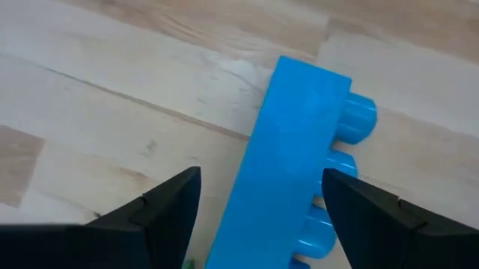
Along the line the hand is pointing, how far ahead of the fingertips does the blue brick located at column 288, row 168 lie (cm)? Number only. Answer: 1.1
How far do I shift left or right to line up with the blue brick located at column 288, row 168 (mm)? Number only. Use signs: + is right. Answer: 13
